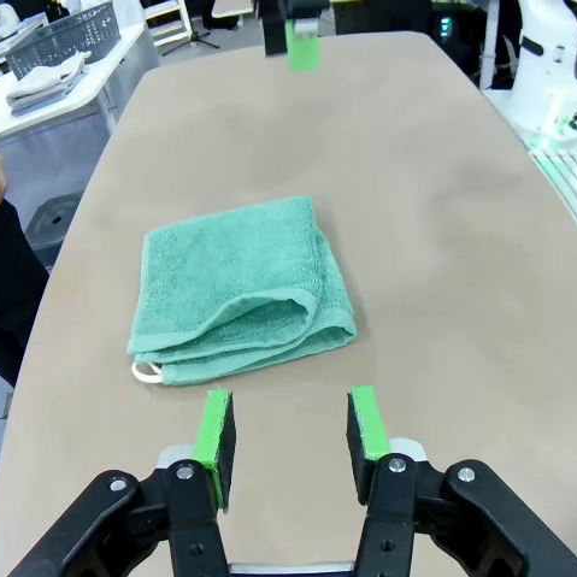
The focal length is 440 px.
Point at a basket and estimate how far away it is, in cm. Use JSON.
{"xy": [90, 30], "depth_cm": 88.9}
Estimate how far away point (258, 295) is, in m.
0.352
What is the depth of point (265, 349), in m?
0.354
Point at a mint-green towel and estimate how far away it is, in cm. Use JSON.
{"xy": [242, 292], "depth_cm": 38.6}
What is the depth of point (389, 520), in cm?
8.4
